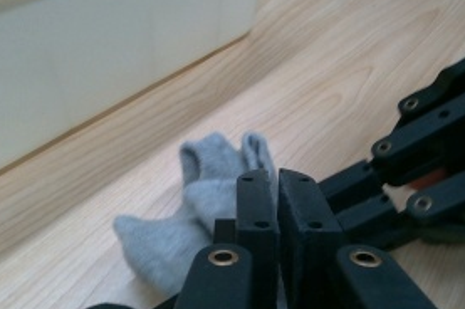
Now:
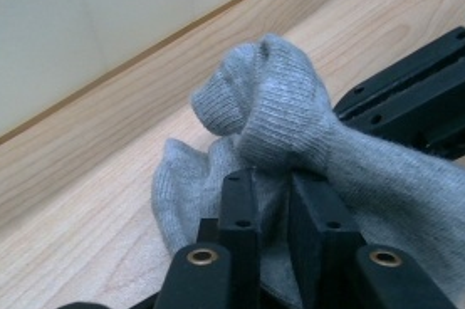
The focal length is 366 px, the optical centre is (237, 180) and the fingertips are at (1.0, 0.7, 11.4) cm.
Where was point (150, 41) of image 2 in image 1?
[112, 101]
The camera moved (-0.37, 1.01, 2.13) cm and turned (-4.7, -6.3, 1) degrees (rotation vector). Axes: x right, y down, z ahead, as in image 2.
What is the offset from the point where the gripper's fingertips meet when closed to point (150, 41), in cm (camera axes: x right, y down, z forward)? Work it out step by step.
Match in image 1: (112, 101)
Lens distortion: small
With the camera's turn undone = (112, 101) rotated by (4.7, 6.3, -1) degrees = (152, 74)
Disparity in y = 74 - 41 = 33 px
Pixels from centre = 74 - 180 = -106 px
Depth = (focal length * move down - pixels from centre * move ahead) / disparity = (366 * 1.01 - (-106) * 2.13) / 33 = (369.66 - (-225.78)) / 33 = 595.44 / 33 = 18.0 cm
Right of the camera = (x - centre x) * depth / focal length = (150 - 237) * 18.0 / 366 = -4.3 cm
Down from the camera = (y - centre y) * depth / focal length = (41 - 180) * 18.0 / 366 = -6.8 cm
From the fingertips = (right, down, depth) - fingertips = (-4.3, -6.8, 18.0) - (1.0, 0.7, 11.4) = (-5.3, -7.5, 6.6) cm
Between the fingers? no
